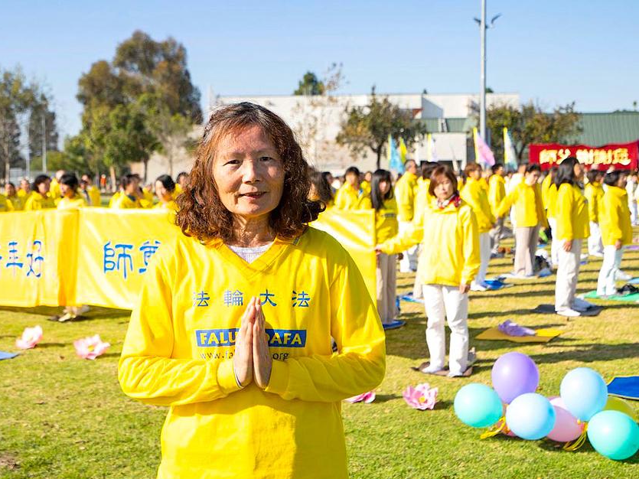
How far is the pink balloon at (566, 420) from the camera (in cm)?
516.8
